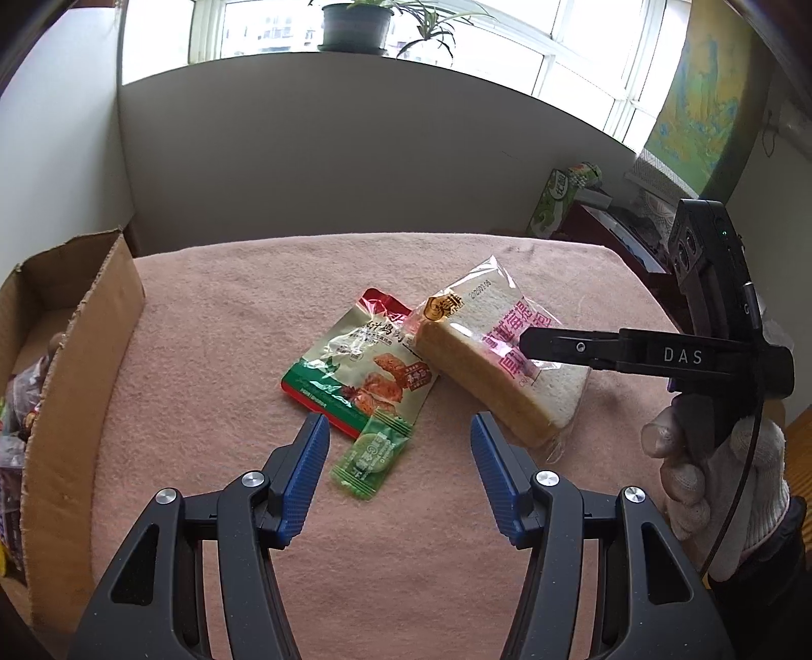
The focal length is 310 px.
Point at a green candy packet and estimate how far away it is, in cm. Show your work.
Location: (368, 461)
Endpoints: (354, 442), (391, 466)
Size in the image = sqrt((391 - 354)^2 + (466 - 442)^2) = 44 px
Real size ≈ 2.2 cm
Distance from the camera = focal length * real size / size in the image = 310 * 2.2 / 44 = 15.5 cm
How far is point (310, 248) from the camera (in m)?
0.254
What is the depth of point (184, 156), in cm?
44.6
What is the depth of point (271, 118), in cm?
46.6
